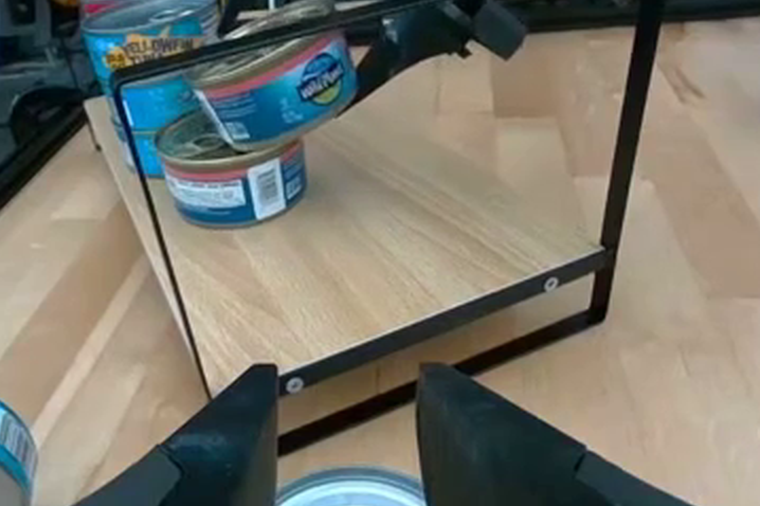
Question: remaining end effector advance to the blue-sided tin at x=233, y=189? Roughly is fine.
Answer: 10 inches

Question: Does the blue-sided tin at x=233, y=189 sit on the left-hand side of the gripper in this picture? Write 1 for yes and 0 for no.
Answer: 1

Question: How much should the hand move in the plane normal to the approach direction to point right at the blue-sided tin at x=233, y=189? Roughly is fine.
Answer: 2 inches left; 1 inch down

